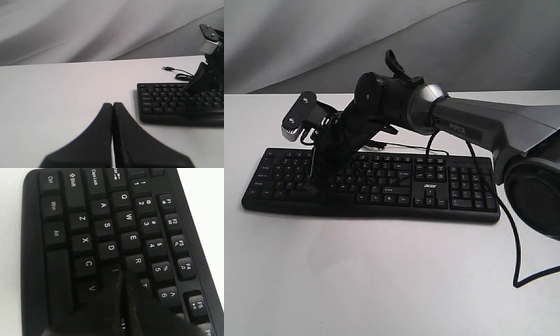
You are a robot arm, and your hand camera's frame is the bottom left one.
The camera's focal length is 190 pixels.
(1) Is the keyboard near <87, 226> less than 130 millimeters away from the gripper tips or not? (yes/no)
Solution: yes
